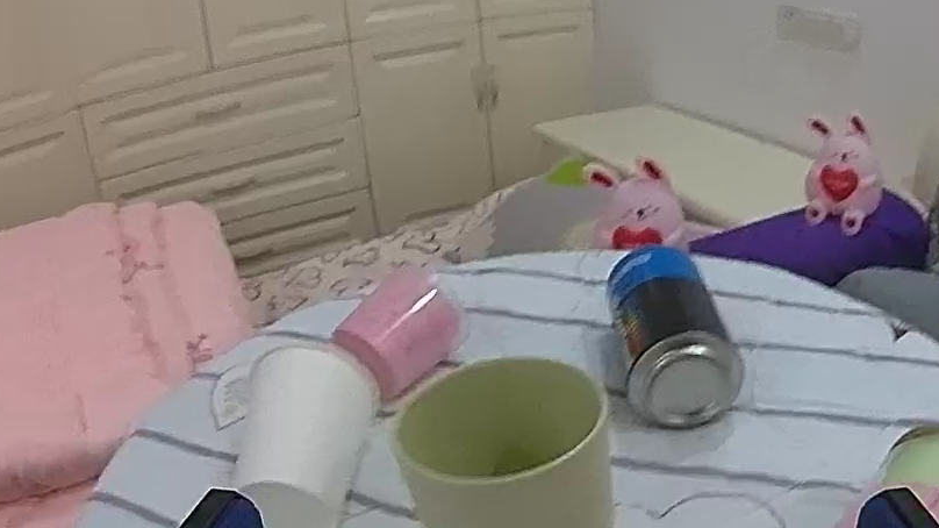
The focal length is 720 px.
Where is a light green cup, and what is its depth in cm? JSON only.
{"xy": [502, 449], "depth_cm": 29.6}
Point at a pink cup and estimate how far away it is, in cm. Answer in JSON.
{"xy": [406, 323], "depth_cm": 42.1}
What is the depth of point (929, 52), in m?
1.159
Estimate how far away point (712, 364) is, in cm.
37.2
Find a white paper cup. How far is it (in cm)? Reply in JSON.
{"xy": [309, 397], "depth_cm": 33.8}
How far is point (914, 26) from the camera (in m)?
1.173
